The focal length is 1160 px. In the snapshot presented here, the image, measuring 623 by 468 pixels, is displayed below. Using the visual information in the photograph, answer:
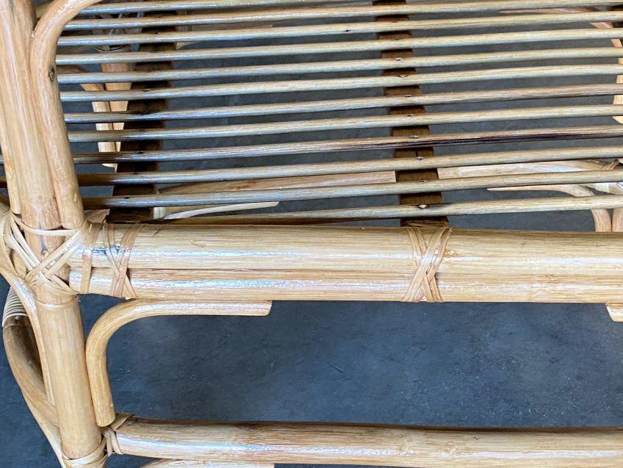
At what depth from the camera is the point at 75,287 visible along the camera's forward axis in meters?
1.00

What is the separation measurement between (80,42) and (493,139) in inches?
17.7

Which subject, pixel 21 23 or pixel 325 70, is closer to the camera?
pixel 21 23

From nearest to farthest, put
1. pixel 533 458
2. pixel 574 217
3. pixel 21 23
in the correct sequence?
pixel 21 23, pixel 533 458, pixel 574 217

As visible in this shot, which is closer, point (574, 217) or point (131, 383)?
point (131, 383)

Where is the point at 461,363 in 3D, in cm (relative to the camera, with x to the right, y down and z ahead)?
(19, 16, 149)

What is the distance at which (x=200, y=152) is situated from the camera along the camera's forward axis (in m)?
1.12

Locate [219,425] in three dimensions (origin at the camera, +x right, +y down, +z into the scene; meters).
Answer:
(-0.09, 0.19, 1.15)

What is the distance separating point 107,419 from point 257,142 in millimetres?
318

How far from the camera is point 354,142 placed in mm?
1138

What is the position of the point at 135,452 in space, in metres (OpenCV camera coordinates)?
(-0.17, 0.21, 1.15)

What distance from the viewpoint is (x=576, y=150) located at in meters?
1.09

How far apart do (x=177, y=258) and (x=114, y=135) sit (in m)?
0.21

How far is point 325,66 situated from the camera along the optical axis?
1.19 m

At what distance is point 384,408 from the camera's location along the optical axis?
4.68ft

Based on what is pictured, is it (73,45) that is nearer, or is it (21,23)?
(21,23)

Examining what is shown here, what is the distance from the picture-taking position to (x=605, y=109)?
45.1 inches

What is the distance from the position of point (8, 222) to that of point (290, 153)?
0.29 metres

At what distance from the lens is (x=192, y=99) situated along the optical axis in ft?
6.61

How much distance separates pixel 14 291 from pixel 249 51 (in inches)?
14.6

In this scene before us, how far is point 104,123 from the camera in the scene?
1252mm

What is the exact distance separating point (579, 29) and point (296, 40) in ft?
1.13

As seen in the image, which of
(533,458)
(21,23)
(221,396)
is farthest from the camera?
(221,396)
